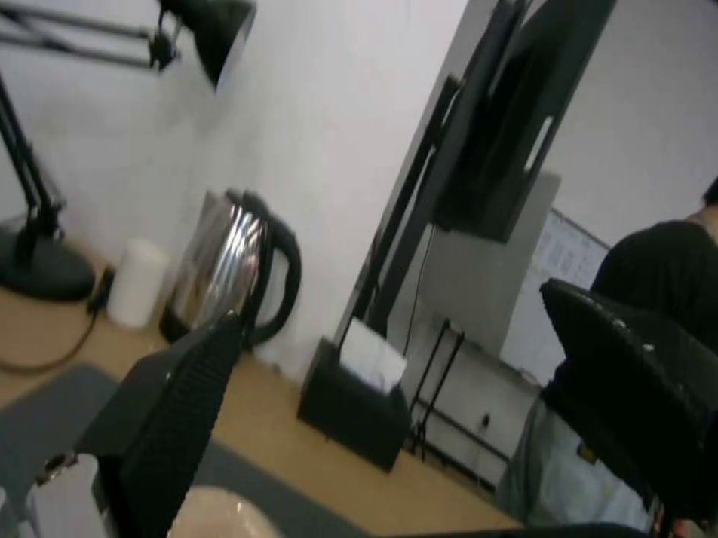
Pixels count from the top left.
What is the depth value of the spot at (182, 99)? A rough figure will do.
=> 77 cm or so.
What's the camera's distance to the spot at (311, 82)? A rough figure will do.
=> The depth is 75 cm.
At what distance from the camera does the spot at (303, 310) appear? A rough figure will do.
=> Maybe 80 cm.
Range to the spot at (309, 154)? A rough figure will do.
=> Roughly 76 cm from the viewpoint.
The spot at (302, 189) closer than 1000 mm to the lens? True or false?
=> True
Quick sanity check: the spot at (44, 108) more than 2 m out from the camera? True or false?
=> False
